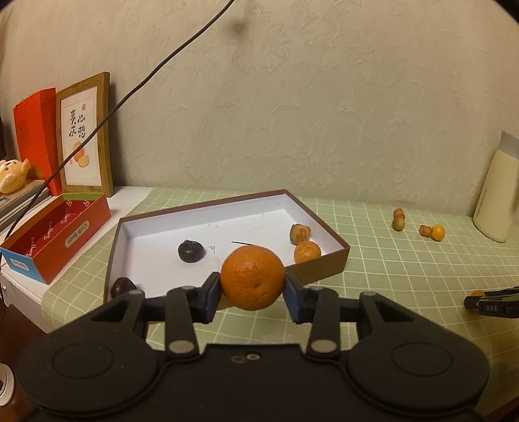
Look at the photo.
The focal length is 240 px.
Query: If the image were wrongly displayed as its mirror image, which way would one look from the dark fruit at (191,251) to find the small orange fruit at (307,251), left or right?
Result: left
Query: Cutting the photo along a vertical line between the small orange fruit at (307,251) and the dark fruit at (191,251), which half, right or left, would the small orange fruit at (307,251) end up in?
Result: right
